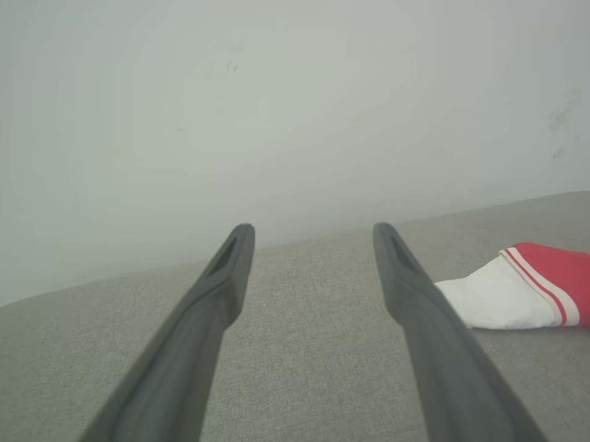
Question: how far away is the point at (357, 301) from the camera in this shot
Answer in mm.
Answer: roughly 310 millimetres

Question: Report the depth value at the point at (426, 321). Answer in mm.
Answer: roughly 65 millimetres

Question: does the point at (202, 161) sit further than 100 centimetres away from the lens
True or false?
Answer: false

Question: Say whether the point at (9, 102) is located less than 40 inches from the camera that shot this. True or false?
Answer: true

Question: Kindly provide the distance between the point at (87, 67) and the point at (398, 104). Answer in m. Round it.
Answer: roughly 0.53 metres

